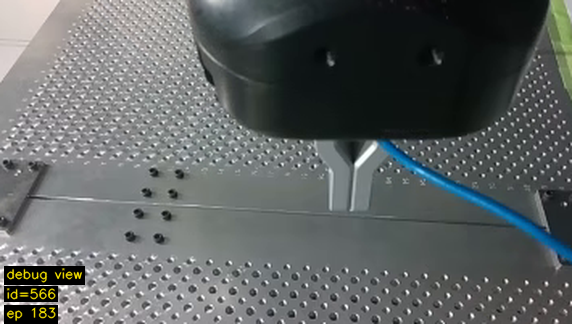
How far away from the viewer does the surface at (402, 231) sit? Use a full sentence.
The distance between the lens and the surface at (402, 231) is 20.5 inches.
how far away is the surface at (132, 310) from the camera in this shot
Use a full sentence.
The surface at (132, 310) appears at a camera distance of 18.5 inches.
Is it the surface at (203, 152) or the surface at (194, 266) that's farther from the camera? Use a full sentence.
Of the surface at (203, 152) and the surface at (194, 266), the more remote from the camera is the surface at (203, 152).
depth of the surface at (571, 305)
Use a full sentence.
The surface at (571, 305) has a depth from the camera of 18.1 inches.
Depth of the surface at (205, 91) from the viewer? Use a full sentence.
By my estimate, the surface at (205, 91) is 27.0 inches from the camera.
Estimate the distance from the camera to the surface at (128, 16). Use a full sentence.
Relative to the camera, the surface at (128, 16) sits at a depth of 31.9 inches.
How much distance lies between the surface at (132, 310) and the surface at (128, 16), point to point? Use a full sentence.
The actual distance between the surface at (132, 310) and the surface at (128, 16) is close to 20.3 inches.
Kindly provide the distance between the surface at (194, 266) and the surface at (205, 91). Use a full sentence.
The surface at (194, 266) and the surface at (205, 91) are 10.9 inches apart.
